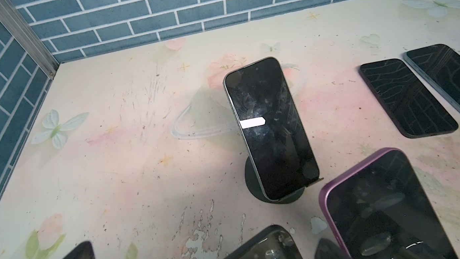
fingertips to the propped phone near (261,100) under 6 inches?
no
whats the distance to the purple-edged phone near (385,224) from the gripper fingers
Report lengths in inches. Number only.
5.6
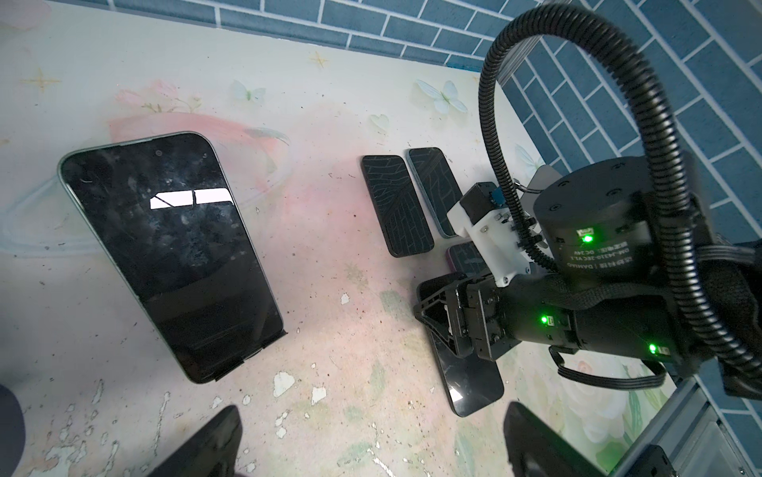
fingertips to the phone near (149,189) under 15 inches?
yes
